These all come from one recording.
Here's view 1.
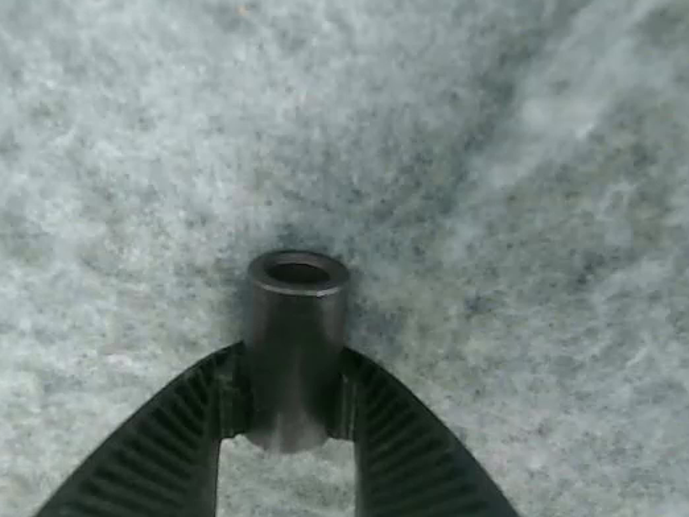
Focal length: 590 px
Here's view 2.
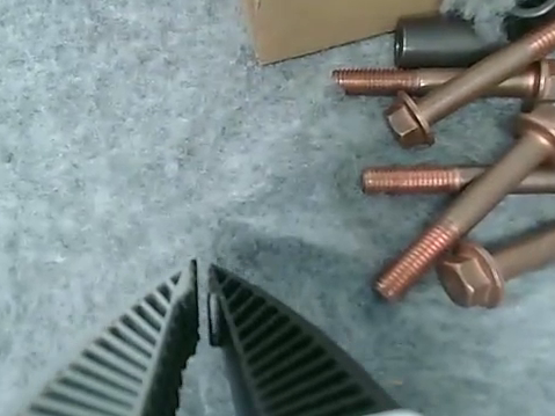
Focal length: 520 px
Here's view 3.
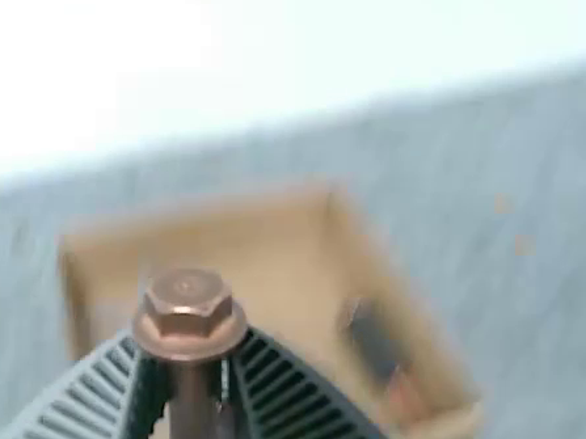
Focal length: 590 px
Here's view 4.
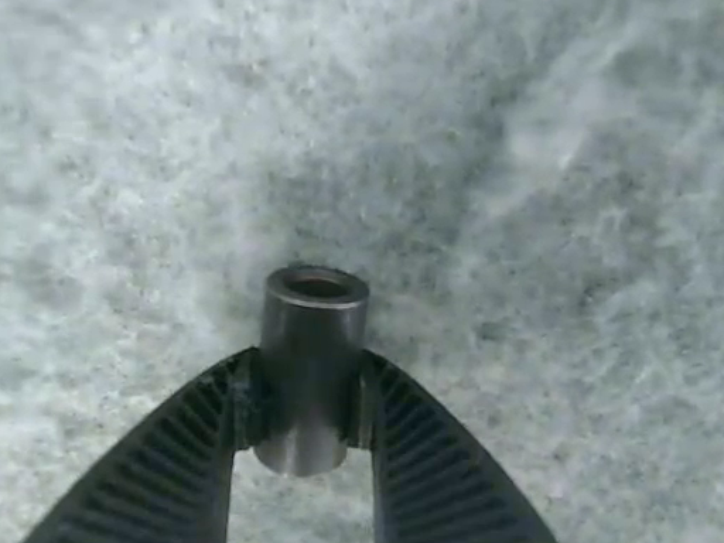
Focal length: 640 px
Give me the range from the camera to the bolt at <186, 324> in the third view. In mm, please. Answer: 105
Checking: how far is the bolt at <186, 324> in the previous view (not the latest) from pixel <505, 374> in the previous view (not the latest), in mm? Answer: 281
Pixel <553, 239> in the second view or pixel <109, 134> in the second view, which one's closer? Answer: pixel <553, 239> in the second view
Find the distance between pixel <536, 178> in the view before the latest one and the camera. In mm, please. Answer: 486
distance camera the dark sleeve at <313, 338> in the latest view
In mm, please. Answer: 109
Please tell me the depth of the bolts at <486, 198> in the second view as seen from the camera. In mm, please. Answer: 157
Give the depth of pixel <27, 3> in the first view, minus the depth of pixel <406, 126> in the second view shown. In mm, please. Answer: -73
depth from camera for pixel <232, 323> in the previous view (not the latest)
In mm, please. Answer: 110
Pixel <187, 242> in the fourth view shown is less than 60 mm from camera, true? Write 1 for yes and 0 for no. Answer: 0
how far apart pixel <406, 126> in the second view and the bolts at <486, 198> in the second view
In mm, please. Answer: 33
